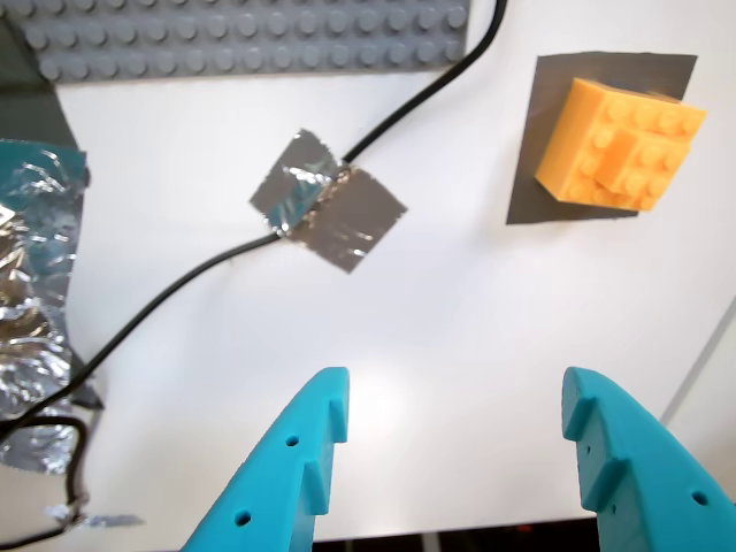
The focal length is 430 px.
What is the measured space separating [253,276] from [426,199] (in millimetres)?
67

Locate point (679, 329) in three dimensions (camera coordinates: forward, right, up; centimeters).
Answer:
(18.0, 13.4, -1.1)

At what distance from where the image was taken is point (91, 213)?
142 millimetres

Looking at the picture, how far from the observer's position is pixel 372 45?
0.364 ft

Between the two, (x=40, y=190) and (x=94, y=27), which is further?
(x=40, y=190)

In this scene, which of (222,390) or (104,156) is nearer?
(104,156)

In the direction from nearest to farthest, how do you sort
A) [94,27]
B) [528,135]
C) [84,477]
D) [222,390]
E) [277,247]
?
1. [94,27]
2. [528,135]
3. [277,247]
4. [222,390]
5. [84,477]

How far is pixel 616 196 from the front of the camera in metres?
0.121

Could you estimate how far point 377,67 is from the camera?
115 millimetres

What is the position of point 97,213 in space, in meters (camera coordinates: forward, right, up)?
(0.142, -0.084, 0.029)

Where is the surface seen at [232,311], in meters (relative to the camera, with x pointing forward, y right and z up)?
(0.167, -0.047, -0.003)

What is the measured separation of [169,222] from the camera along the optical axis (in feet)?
0.474

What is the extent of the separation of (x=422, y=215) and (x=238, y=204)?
0.200ft

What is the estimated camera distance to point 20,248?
14.8 cm

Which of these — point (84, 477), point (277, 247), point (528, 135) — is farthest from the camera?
point (84, 477)

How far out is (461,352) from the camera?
0.606 ft

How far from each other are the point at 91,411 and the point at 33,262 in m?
0.082

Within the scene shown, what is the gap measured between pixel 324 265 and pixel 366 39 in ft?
0.232

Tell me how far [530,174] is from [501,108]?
2.3 cm

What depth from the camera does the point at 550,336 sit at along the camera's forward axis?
0.180 meters

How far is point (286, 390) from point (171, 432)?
66mm

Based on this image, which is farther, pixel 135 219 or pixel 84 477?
pixel 84 477

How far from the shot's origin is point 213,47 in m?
0.114
